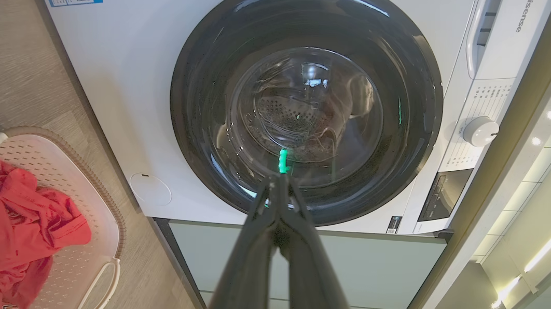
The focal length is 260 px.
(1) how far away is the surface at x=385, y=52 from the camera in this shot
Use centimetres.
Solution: Approximately 35 centimetres
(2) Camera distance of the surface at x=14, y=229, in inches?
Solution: Approximately 15 inches
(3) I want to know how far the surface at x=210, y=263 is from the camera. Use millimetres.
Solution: Approximately 861 millimetres
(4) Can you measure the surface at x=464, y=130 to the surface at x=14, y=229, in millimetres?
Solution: Approximately 735 millimetres
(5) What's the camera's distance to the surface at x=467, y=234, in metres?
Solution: Approximately 0.56 metres
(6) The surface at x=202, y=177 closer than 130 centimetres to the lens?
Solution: Yes
